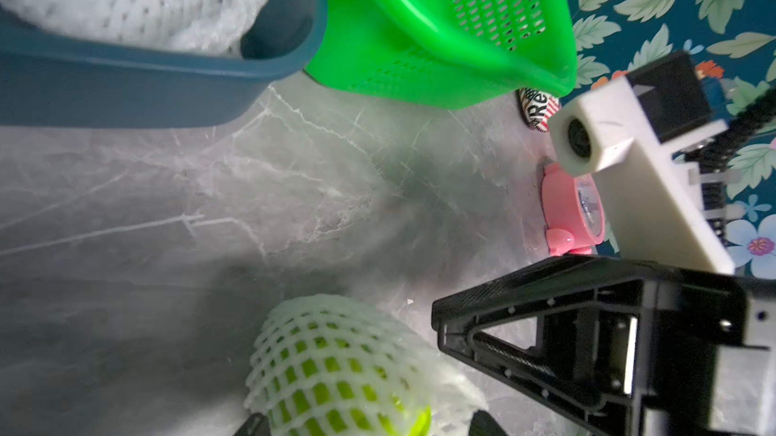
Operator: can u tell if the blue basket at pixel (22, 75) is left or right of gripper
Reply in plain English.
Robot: Aligning the TCP with the blue basket at pixel (22, 75) requires a shift to the left.
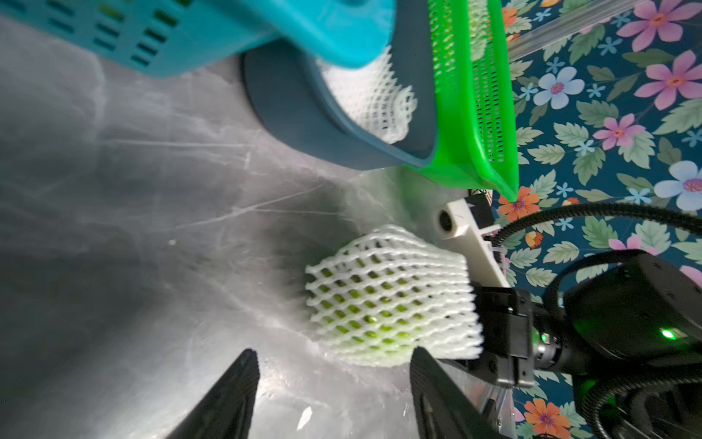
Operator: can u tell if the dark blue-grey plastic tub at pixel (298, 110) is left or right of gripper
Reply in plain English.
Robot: Aligning the TCP with the dark blue-grey plastic tub at pixel (298, 110) requires a shift to the left.
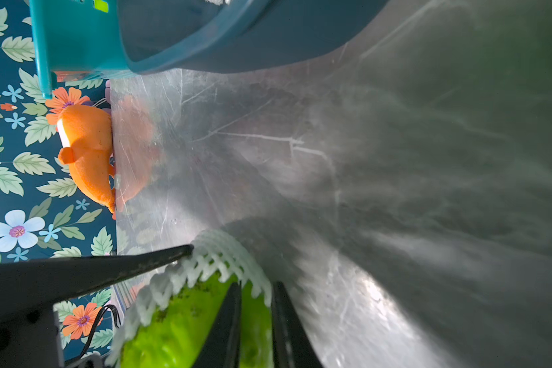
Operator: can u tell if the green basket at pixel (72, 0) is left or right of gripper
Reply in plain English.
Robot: Aligning the TCP with the green basket at pixel (72, 0) requires a shift to the left.
